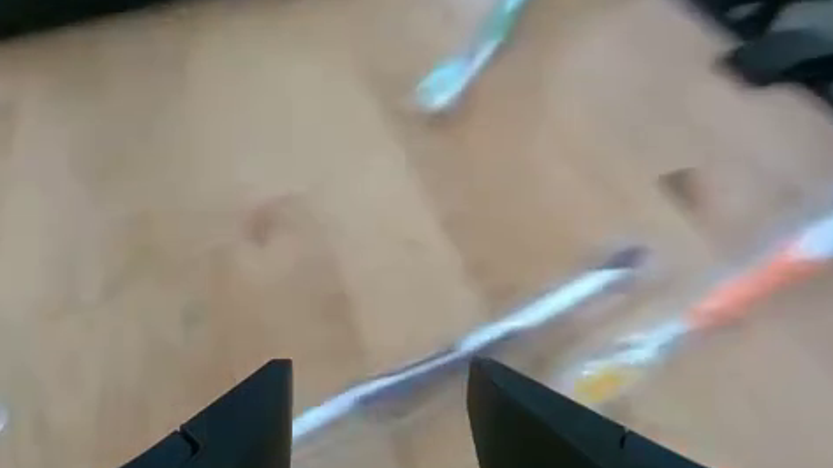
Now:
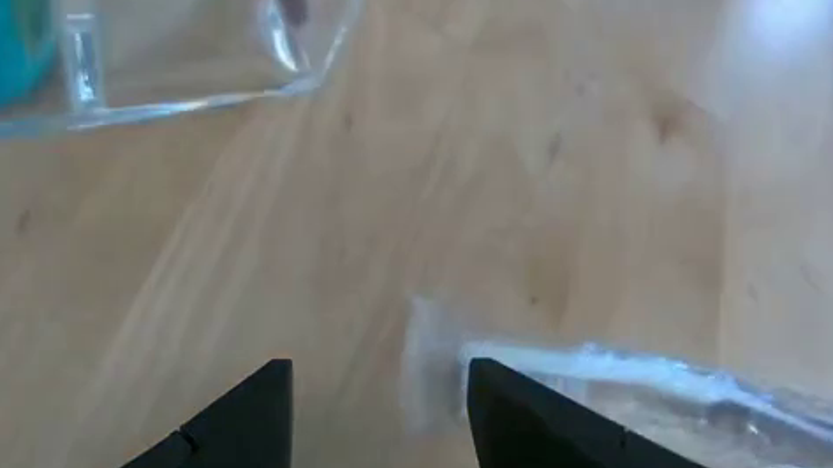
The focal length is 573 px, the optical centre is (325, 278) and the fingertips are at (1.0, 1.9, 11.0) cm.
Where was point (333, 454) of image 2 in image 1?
out of view
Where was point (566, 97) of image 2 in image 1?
[183, 273]
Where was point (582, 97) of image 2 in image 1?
[194, 264]
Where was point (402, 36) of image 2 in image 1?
[51, 334]
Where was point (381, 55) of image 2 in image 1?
[43, 360]
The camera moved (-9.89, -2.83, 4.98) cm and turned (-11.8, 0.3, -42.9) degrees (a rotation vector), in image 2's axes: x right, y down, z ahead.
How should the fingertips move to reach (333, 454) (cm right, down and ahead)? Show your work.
In image 1: out of view, so can't triangulate
Depth by eye ≈ 11.4 cm
Right of the camera = (x - centre x) · depth / focal length = (333 - 325) · 11.4 / 573 = 0.2 cm
Down from the camera = (y - centre y) · depth / focal length = (454 - 278) · 11.4 / 573 = 3.5 cm
Offset = (right, down, depth) - fingertips = (0.2, 3.5, 11.4) - (1.0, 1.9, 11.0) = (-0.8, 1.6, 0.4) cm
If I closed now, would that point be between the fingertips? maybe
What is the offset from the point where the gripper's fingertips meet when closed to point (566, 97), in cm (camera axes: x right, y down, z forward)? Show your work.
In image 1: (183, 273)
Lens distortion: small
Corrected for the turn = (183, 273) rotated by (11.8, -0.3, 42.9) degrees = (261, 62)
Parallax in x = 261 - 566 = -305 px
Pixels from centre = 261 - 325 = -64 px
Depth = (focal length · move right - pixels from centre · move ahead) / parallax = (573 · (-9.89) - (-64) · 4.98) / (-305) = (-5666.97 - (-318.72)) / (-305) = -5348.25 / (-305) = 17.5 cm
Right of the camera = (x - centre x) · depth / focal length = (566 - 325) · 17.5 / 573 = 7.4 cm
Down from the camera = (y - centre y) · depth / focal length = (97 - 278) · 17.5 / 573 = -5.5 cm
Offset = (right, down, depth) - fingertips = (7.4, -5.5, 17.5) - (1.0, 1.9, 11.0) = (6.4, -7.4, 6.5) cm
If I closed now, would that point be between the fingertips? no
